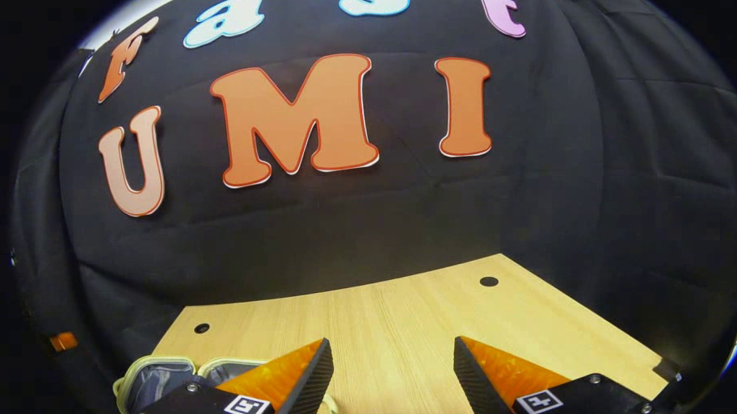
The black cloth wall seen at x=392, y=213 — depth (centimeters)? 62.1
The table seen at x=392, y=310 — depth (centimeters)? 58.1
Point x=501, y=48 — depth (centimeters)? 50.6
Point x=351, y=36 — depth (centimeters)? 44.4
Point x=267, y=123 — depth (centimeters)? 47.6
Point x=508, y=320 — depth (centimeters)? 46.1
